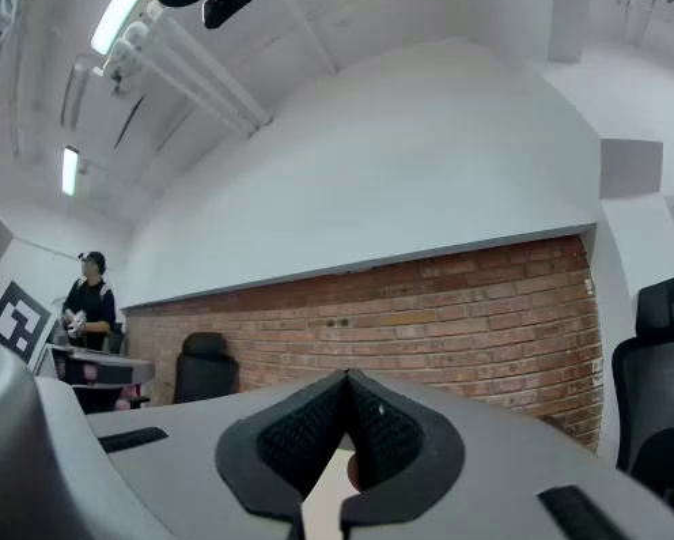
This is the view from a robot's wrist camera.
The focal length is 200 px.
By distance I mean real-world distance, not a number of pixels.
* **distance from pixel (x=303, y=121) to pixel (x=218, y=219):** 93 centimeters
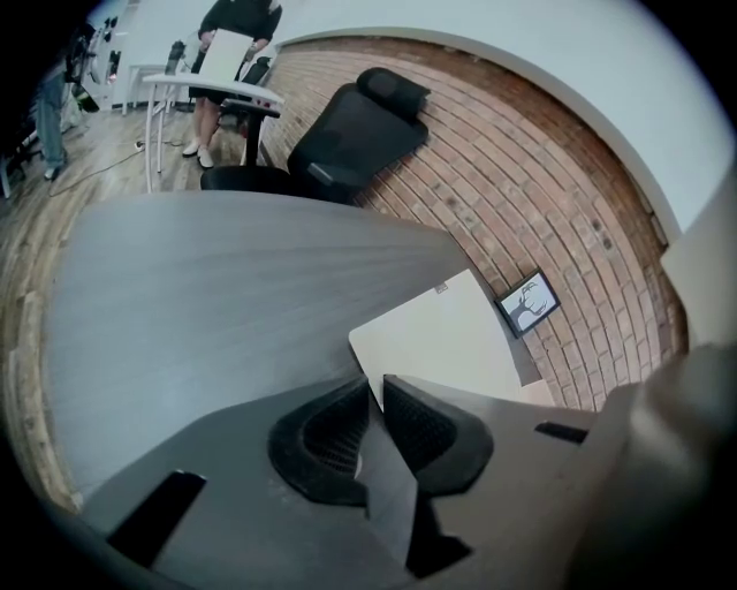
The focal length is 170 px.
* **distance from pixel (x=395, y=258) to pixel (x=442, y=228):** 50 centimeters
